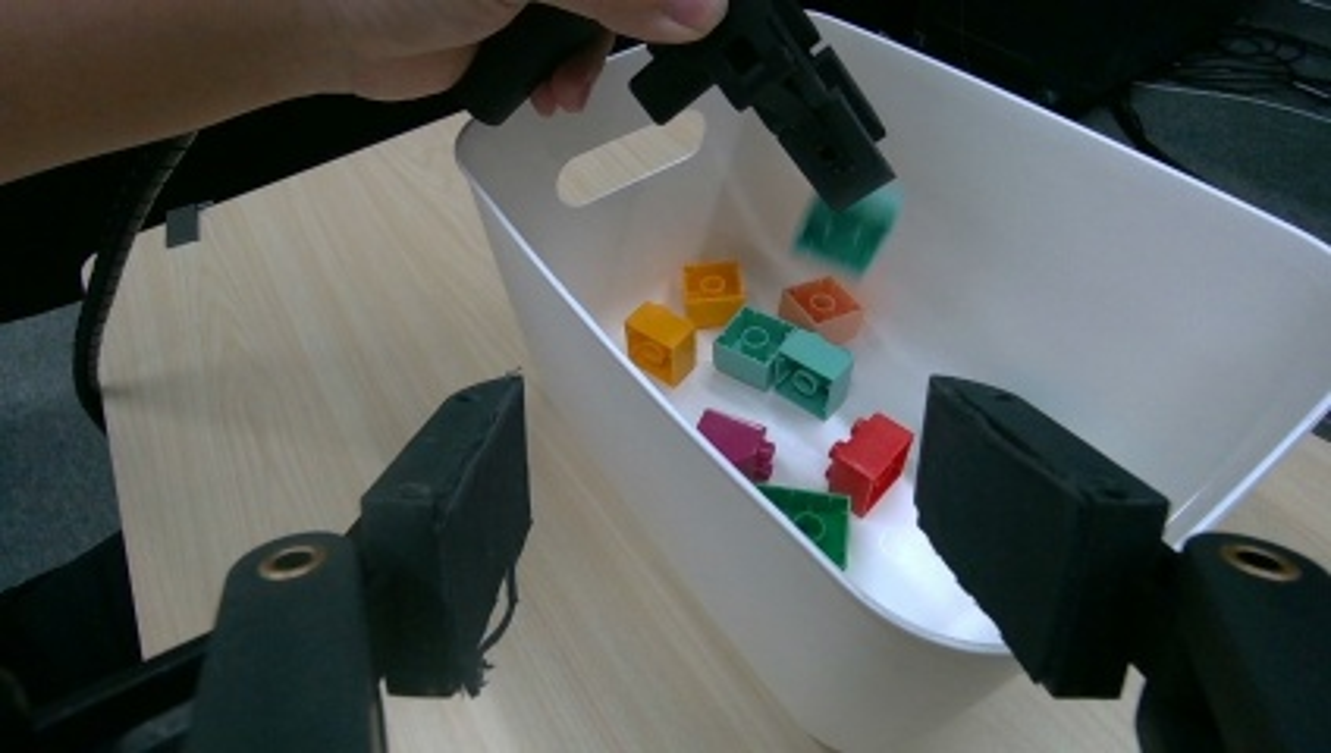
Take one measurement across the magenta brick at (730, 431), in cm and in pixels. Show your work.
Physical size ≈ 3.6 cm
Edge pixels: (708, 412), (770, 465)
Apparent size = √((770 − 708)² + (465 − 412)²) = 82 px
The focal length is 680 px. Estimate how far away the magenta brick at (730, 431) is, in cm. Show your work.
Depth = focal length × physical size ÷ apparent size = 680 × 3.6 ÷ 82 = 29.9 cm
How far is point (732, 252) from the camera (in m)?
0.40
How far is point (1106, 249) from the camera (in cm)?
24.2
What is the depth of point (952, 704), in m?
0.16
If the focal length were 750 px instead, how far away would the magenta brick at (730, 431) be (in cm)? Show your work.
Depth = focal length × physical size ÷ apparent size = 750 × 3.6 ÷ 82 = 32.9 cm
